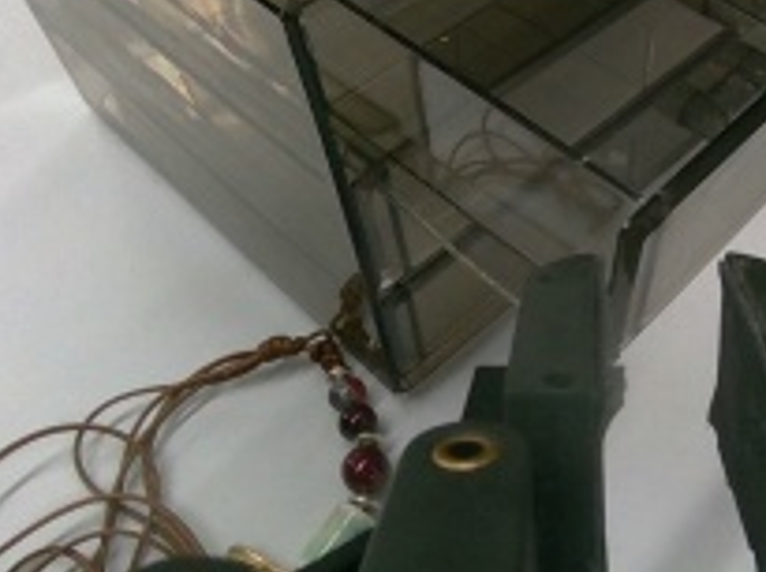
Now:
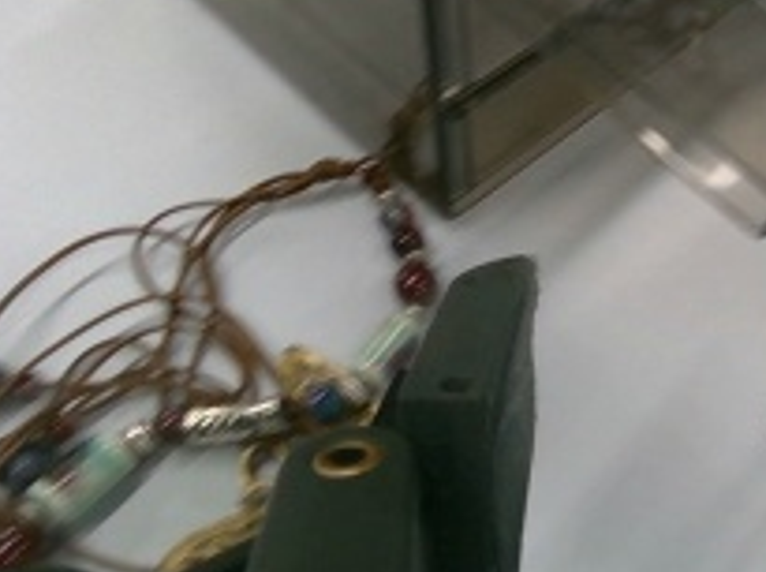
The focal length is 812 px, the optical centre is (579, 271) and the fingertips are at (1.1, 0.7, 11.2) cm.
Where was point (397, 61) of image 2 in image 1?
[333, 254]
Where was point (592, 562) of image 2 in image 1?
out of view
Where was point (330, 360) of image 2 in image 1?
[277, 559]
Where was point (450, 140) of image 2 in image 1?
[392, 322]
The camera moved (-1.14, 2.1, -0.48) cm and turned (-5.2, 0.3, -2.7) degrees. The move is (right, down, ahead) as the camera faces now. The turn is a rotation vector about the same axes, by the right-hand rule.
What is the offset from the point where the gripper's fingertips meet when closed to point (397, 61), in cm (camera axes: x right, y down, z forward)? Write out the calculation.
In image 1: (333, 254)
Lens distortion: small
Corrected for the turn = (333, 254) rotated by (5.2, -0.3, 2.7) degrees = (330, 168)
Shift in y = 168 - 61 = 107 px
Pixels from centre = 168 - 271 = -103 px
Depth = (focal length * move down - pixels from centre * move ahead) / shift = (812 * 2.1 - (-103) * (-0.48)) / 107 = (1705.2 - 49.44) / 107 = 1655.76 / 107 = 15.5 cm
Right of the camera = (x - centre x) * depth / focal length = (397 - 579) * 15.5 / 812 = -3.5 cm
Down from the camera = (y - centre y) * depth / focal length = (61 - 271) * 15.5 / 812 = -4.0 cm
Offset = (right, down, depth) - fingertips = (-3.5, -4.0, 15.5) - (1.1, 0.7, 11.2) = (-4.6, -4.7, 4.3) cm
Would the fingertips close on that exact spot? no
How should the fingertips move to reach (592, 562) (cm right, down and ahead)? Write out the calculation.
In image 1: out of view, so can't triangulate
Estimated depth ~ 15.4 cm
Right of the camera = (x - centre x) * depth / focal length = (592 - 579) * 15.4 / 812 = 0.2 cm
Down from the camera = (y - centre y) * depth / focal length = (562 - 271) * 15.4 / 812 = 5.5 cm
Offset = (right, down, depth) - fingertips = (0.2, 5.5, 15.4) - (1.1, 0.7, 11.2) = (-0.9, 4.8, 4.2) cm
Would the fingertips close on that exact spot? no
